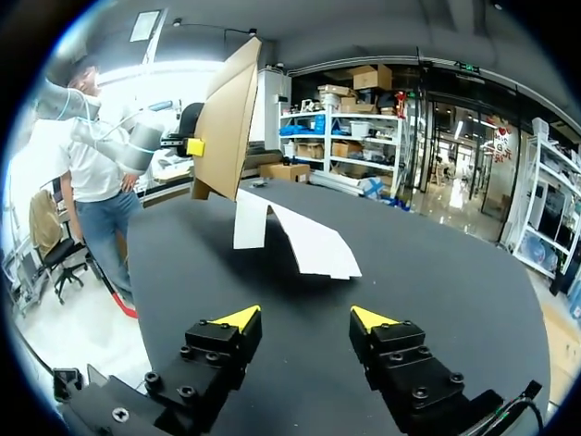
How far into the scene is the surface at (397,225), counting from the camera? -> approx. 0.455m
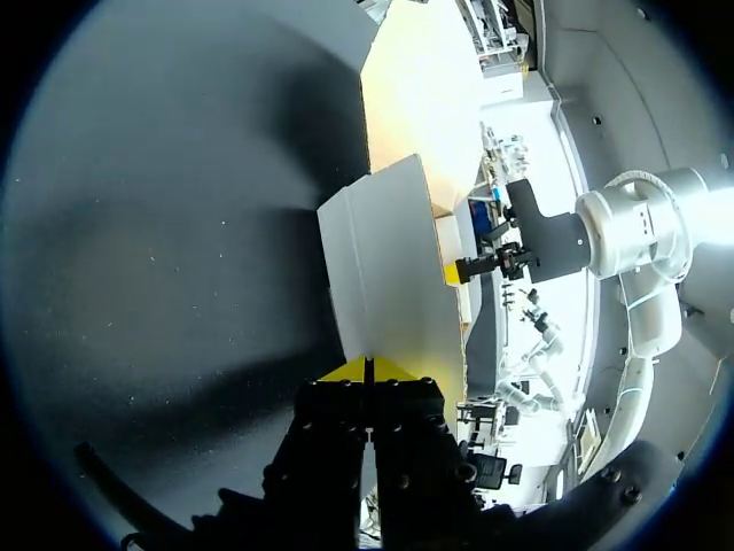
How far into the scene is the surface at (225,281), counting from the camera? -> approx. 0.086m
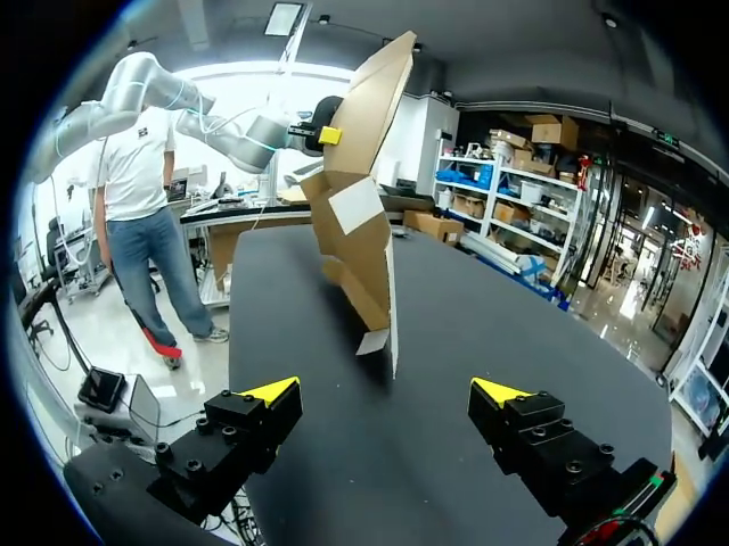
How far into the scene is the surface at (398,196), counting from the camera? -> approx. 2.262m
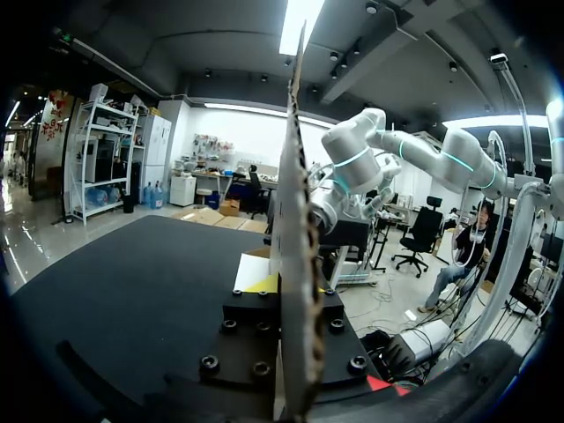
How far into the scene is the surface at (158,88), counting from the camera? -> approx. 3.163m
